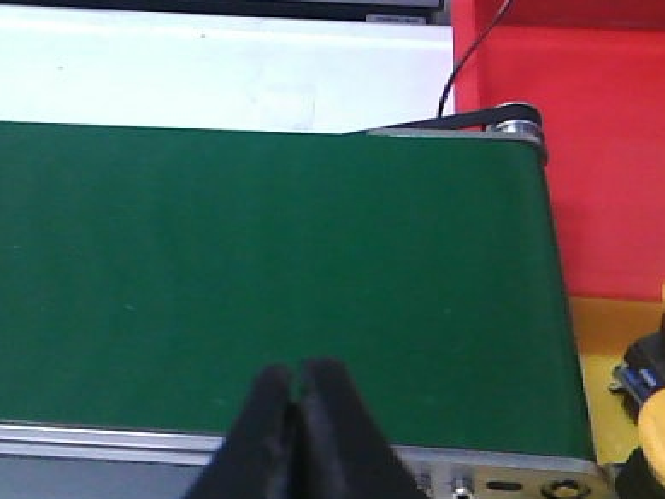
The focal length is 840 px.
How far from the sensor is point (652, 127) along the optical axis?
1.570ft

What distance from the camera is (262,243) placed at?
1.096ft

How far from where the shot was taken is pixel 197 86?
1.641ft

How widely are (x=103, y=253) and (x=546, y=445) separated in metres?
0.18

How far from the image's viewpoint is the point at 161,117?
482 millimetres

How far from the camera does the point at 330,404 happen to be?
0.326 feet

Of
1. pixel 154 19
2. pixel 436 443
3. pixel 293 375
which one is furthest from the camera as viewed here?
pixel 154 19

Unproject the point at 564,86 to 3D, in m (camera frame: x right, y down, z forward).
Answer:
(0.137, -0.097, 0.500)

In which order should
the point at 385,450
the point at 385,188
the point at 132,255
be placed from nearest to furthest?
1. the point at 385,450
2. the point at 132,255
3. the point at 385,188

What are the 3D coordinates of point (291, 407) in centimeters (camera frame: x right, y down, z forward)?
(-0.5, 1.8, 9.9)

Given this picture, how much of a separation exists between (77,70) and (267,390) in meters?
0.45

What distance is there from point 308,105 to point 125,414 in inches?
10.01

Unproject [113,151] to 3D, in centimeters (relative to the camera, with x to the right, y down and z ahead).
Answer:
(-9.6, -4.3, 36.4)

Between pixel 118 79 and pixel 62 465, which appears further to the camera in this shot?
pixel 118 79

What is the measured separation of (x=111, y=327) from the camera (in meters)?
0.31

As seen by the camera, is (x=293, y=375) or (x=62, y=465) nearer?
(x=293, y=375)

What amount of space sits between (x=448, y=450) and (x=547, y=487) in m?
0.04

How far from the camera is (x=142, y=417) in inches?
11.27

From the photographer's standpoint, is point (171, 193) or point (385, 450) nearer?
point (385, 450)

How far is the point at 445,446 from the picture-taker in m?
0.28

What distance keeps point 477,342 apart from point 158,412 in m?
0.12

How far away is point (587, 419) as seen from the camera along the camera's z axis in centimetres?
29.2

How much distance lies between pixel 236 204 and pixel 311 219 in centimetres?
3.2
